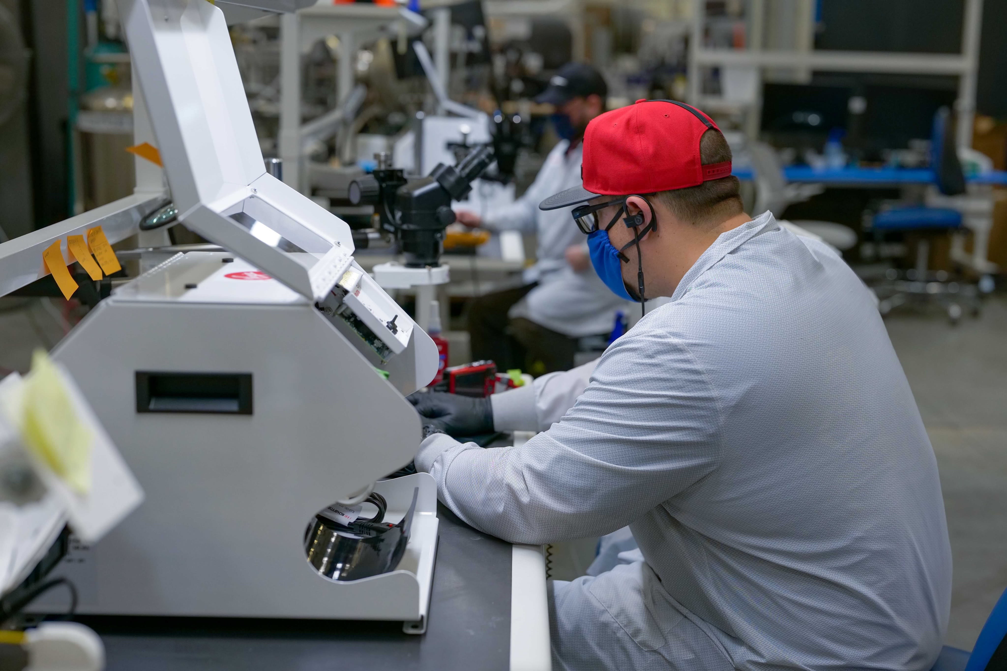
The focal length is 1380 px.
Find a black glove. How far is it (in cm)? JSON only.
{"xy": [454, 412], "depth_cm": 229.8}
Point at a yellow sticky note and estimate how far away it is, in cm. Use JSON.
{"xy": [54, 424], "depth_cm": 140.2}
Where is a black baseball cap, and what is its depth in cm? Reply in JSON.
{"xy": [573, 84], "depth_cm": 408.6}
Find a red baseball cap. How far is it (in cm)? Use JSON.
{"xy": [642, 153], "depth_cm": 205.0}
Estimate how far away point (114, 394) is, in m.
1.678
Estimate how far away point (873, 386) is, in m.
1.963
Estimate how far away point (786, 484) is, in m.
1.912
